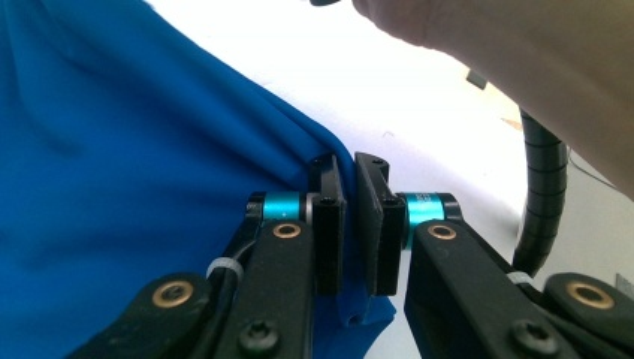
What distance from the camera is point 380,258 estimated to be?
8.7cm

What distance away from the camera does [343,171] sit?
0.426 feet

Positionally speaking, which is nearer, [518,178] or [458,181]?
[458,181]

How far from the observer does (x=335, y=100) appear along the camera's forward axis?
0.711ft

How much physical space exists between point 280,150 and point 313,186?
47 millimetres

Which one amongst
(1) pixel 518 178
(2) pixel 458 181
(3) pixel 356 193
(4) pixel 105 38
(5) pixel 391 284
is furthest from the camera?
(1) pixel 518 178

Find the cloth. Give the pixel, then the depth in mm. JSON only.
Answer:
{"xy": [135, 172], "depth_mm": 141}

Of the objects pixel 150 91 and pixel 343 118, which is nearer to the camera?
pixel 150 91

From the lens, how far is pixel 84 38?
156 mm

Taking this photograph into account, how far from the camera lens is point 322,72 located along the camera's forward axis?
0.230m

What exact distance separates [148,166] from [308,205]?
0.094 metres

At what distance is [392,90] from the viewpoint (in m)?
0.244

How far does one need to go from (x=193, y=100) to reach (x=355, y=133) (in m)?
0.097

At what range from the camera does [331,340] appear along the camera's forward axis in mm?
114

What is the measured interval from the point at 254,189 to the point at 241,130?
1.11 inches

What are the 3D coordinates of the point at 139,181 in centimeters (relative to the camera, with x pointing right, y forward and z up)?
(-7.6, 13.9, -0.1)

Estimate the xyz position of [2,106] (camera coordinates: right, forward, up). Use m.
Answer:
(-0.135, 0.138, 0.031)

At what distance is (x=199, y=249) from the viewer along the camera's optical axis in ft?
0.434
